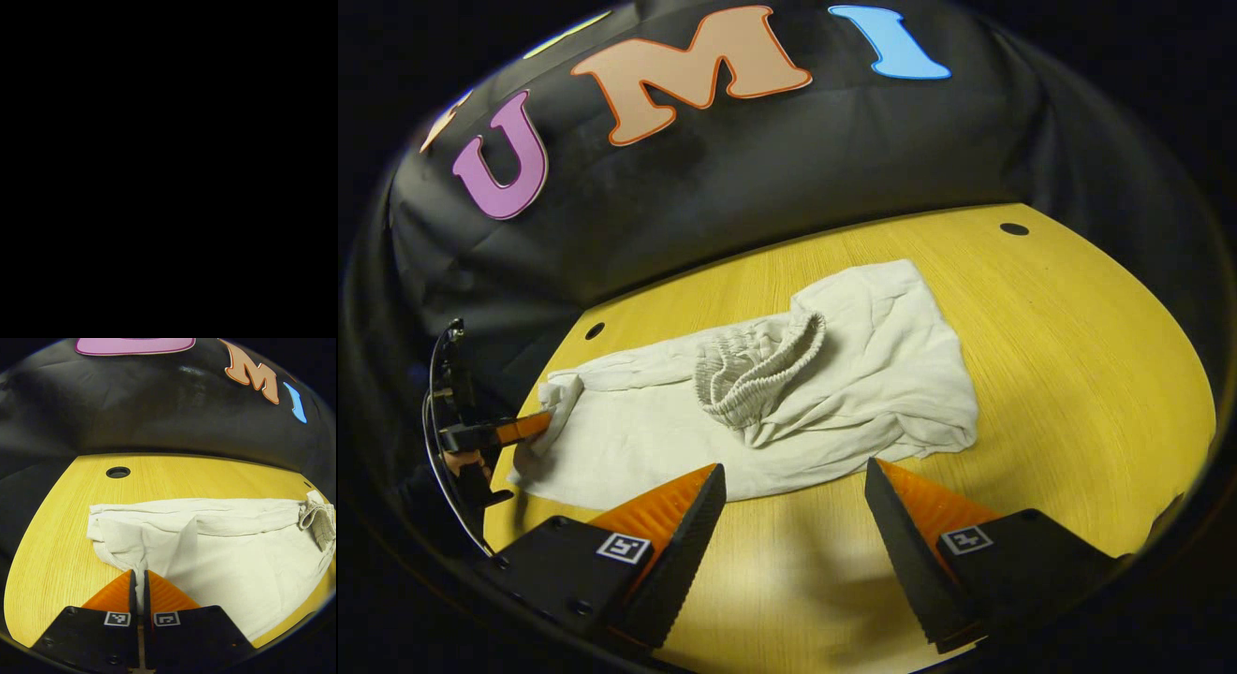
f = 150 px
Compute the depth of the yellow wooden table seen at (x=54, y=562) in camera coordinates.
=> 13.0 centimeters
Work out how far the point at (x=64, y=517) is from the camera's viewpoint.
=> 19.0 centimeters
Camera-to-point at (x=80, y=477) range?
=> 28.7 centimeters
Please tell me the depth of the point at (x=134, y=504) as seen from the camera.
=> 22.4 centimeters
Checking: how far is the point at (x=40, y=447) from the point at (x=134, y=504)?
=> 32.4 centimeters
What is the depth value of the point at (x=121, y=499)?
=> 24.3 centimeters
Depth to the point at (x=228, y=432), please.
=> 39.1 centimeters
